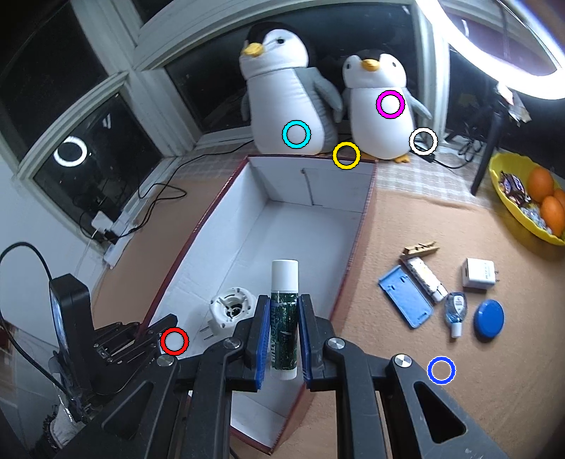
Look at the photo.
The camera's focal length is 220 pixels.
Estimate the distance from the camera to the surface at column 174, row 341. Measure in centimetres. roughly 24.2 centimeters
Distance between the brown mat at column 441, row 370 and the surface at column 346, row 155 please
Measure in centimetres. roughly 40.5 centimeters
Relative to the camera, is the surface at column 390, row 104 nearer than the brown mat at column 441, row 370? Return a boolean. false
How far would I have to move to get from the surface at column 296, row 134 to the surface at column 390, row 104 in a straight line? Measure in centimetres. roughly 17.8 centimeters
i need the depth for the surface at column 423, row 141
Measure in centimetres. roughly 36.2 centimeters
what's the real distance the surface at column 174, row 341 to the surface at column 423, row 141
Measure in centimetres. roughly 58.2 centimeters
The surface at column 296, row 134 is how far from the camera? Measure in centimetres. roughly 36.0 centimeters
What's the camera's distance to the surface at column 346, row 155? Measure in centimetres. roughly 40.4 centimeters
